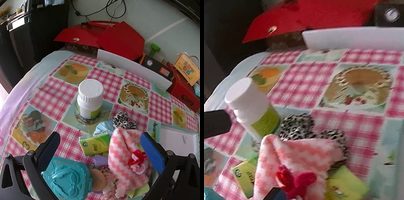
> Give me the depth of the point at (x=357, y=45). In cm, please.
45.9
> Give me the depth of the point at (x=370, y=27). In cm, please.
41.5
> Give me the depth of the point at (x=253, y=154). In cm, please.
31.5
